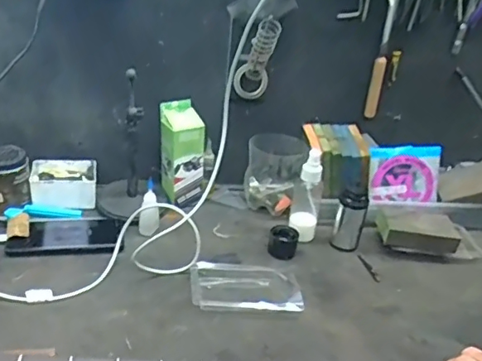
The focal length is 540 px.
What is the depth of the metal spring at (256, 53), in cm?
76.0
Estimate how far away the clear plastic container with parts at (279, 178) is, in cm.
85.4
